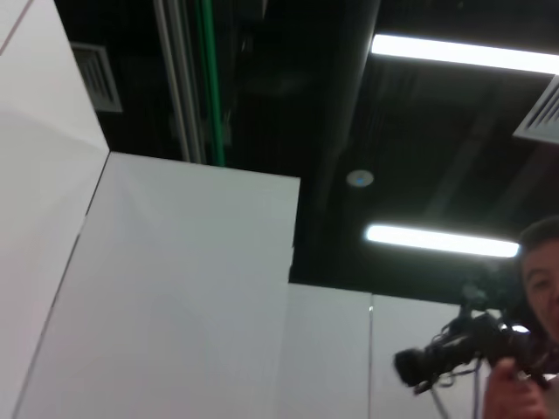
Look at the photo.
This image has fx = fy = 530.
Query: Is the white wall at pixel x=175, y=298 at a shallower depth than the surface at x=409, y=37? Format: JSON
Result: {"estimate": true}
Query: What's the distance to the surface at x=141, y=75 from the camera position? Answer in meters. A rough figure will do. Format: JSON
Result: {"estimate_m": 3.0}
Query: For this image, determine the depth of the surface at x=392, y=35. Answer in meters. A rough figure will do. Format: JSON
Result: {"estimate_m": 2.9}
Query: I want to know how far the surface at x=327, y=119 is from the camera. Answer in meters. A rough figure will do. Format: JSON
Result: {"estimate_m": 3.4}
